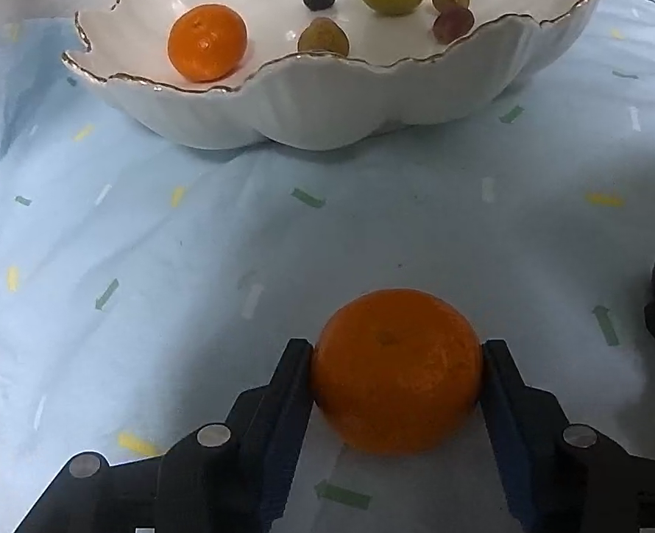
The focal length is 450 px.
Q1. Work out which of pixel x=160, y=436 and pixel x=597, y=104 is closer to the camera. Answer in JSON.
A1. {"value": "pixel x=160, y=436"}

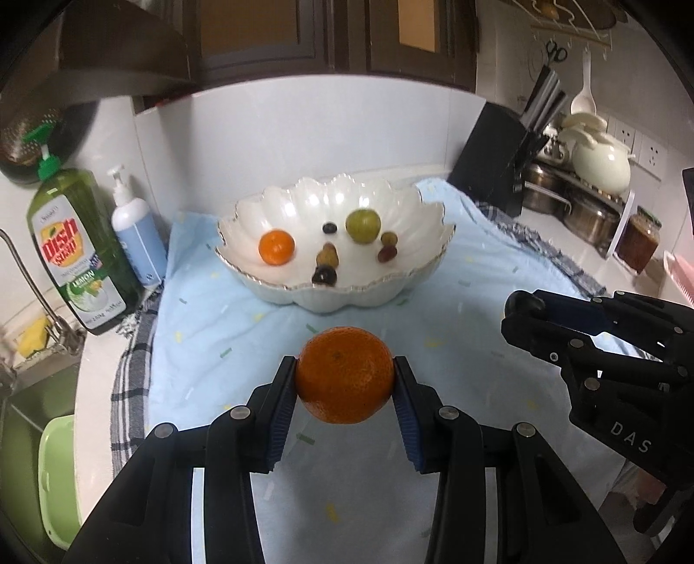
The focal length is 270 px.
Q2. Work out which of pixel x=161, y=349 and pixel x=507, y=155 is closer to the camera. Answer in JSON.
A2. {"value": "pixel x=161, y=349"}

